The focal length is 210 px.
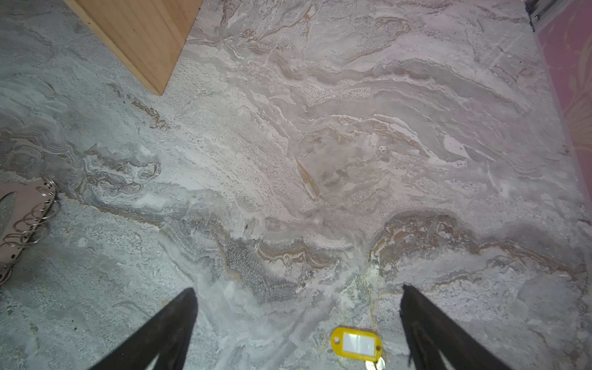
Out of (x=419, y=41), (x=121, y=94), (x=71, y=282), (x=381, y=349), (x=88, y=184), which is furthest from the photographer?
(x=419, y=41)

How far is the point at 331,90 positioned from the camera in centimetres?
28.8

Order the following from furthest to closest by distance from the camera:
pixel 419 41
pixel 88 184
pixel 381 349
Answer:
pixel 419 41
pixel 88 184
pixel 381 349

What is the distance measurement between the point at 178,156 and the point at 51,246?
0.16 m

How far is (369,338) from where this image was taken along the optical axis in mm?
200

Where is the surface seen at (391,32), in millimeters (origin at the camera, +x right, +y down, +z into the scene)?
(142, -210, 316)

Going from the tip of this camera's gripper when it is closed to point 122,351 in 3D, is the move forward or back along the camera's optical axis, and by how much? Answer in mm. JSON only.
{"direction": "back", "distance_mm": 30}

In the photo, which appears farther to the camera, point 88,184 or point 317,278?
point 88,184

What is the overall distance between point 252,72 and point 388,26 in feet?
0.72

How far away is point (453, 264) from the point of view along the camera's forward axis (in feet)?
0.73

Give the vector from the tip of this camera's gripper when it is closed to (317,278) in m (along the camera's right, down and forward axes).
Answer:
(0.022, 0.047, 0.125)

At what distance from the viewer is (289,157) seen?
0.26 metres

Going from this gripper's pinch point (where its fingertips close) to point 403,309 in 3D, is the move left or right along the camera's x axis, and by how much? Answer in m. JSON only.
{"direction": "right", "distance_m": 0.046}

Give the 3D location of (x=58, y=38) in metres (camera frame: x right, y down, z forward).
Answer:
(-0.373, -0.207, 0.324)

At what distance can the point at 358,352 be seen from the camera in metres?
0.20

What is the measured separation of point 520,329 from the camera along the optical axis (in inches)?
8.03

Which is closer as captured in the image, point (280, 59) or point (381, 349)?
point (381, 349)

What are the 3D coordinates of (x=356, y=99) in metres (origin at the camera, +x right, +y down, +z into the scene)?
(0.081, -0.103, 0.283)

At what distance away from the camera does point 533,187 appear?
0.803 feet

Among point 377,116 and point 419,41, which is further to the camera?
point 419,41

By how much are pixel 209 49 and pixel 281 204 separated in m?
0.25

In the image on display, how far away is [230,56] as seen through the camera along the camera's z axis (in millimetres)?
307

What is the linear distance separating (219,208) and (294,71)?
0.671 feet

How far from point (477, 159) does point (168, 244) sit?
378 millimetres

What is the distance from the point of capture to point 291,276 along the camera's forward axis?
0.22 metres

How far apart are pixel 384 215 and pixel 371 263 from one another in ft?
0.17

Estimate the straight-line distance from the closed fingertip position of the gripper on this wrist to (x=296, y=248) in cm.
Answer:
13.6
